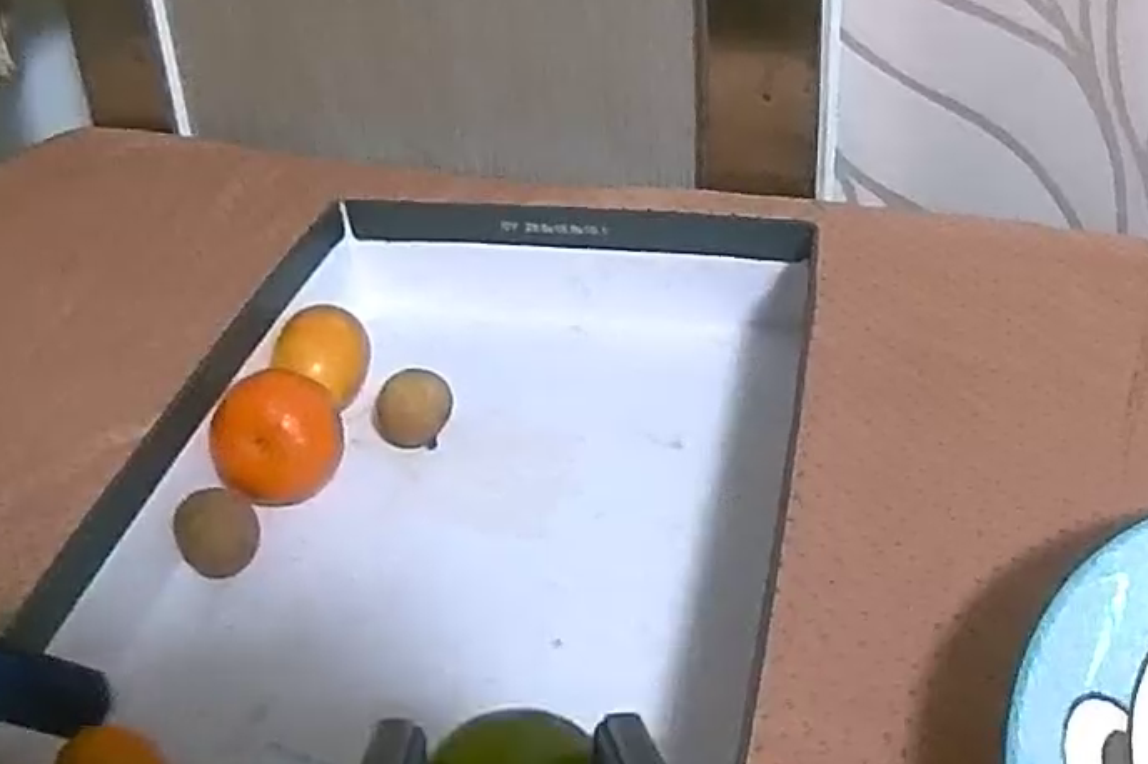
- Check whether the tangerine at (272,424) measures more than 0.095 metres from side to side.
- No
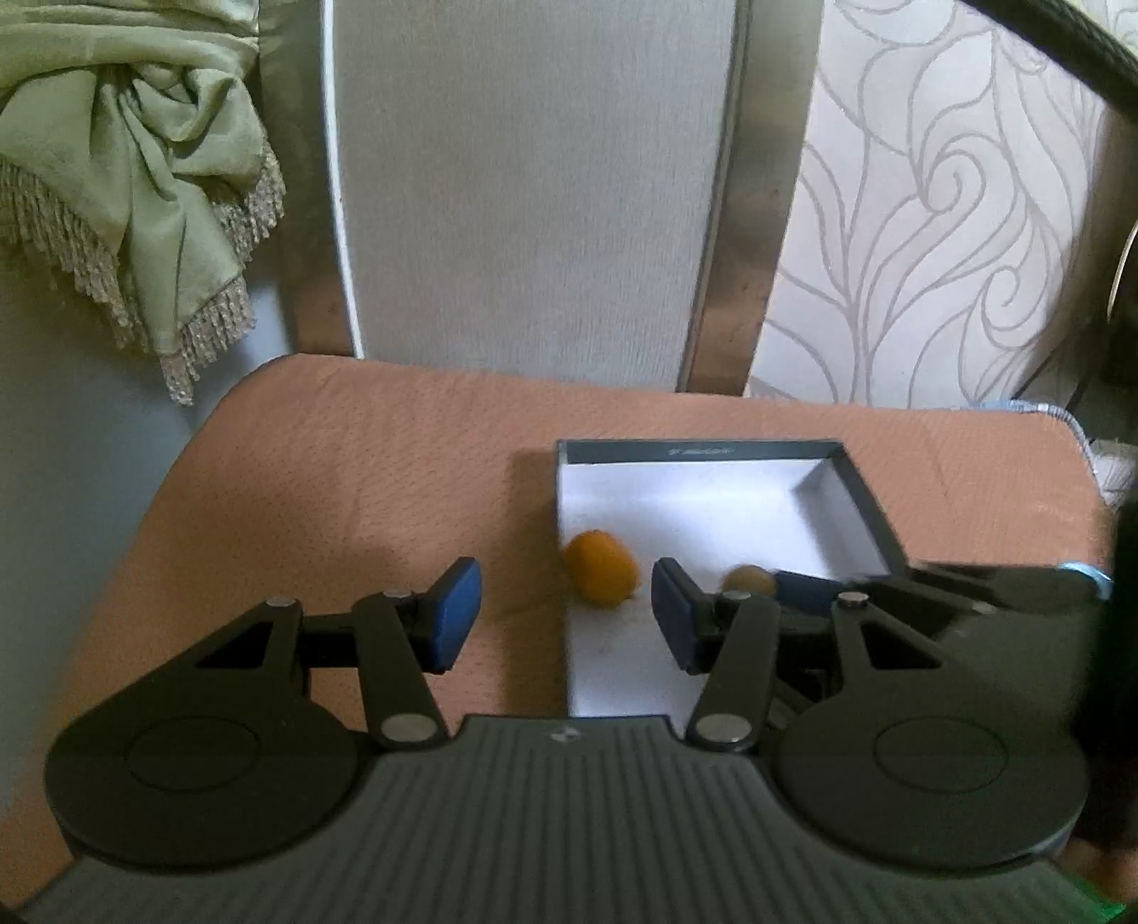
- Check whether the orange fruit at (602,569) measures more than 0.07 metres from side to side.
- No
